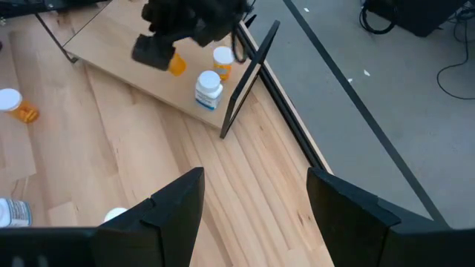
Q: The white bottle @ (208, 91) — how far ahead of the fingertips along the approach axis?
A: 0.359 m.
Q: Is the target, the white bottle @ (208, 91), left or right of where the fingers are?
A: Left.
